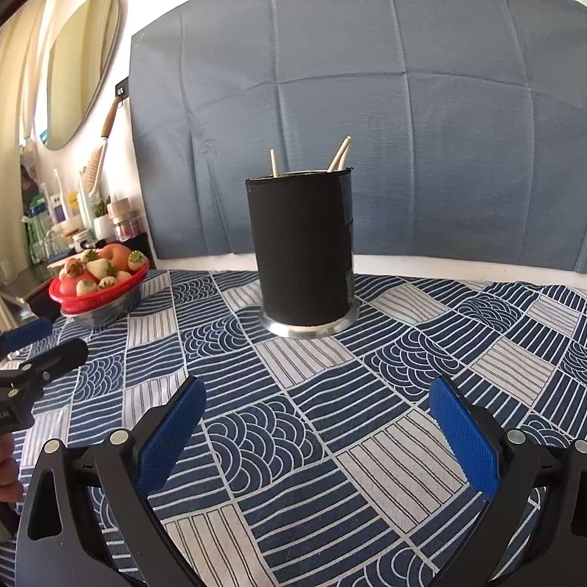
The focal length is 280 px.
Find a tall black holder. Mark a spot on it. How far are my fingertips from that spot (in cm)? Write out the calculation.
Where the fingertips would meet: pixel (316, 377), depth ≈ 12.9 cm
Tall black holder: pixel (300, 215), depth ≈ 23.3 cm
Forward = object depth − fingertip depth = 23.3 − 12.9 = 10.4 cm
Right of the fingertips ≈ -1.2 cm
Down from the fingertips ≈ -11.0 cm
Total distance = √(forward² + right² + down²) = √(10.4² + (-1.2)² + (-11.0)²) = 15.2 cm
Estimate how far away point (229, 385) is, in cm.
23.0
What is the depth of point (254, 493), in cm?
14.1
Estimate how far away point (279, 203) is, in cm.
23.0
